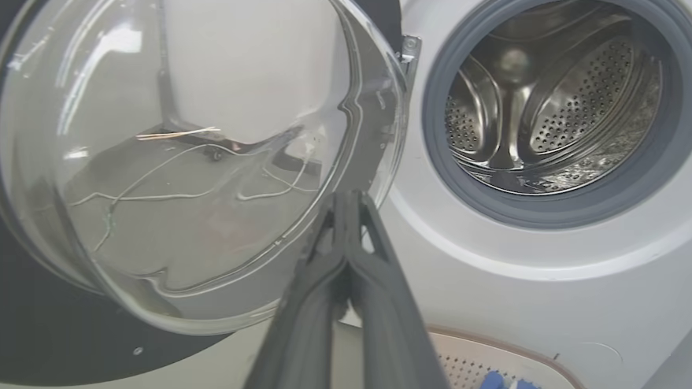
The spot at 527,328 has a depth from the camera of 0.63 m.
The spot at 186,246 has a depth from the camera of 0.33 m.
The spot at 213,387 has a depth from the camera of 0.64 m.
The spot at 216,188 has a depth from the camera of 0.33 m.
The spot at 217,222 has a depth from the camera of 0.34 m.
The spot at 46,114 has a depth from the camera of 0.21 m.
